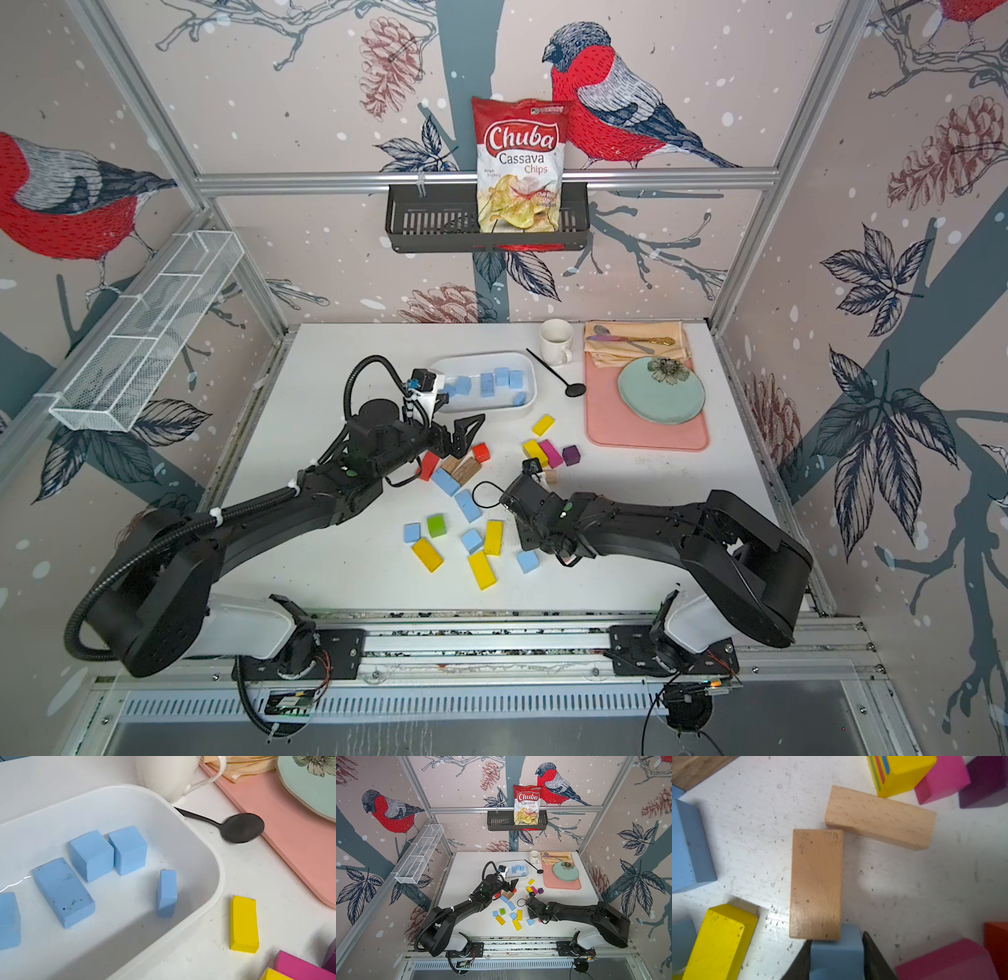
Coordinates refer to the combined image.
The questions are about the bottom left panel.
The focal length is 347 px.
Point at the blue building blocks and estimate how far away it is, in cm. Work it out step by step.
Position in the image: (63, 892)
Opposite edges: (46, 863), (82, 920)
Size in pixels = √((82 - 46)² + (920 - 863)²) = 67 px
True size ≈ 6.3 cm
Distance = focal length × true size / size in pixels = 347 × 6.3 / 67 = 32.6 cm
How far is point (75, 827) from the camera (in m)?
0.338
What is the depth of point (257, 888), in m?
0.383
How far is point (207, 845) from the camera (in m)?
0.321
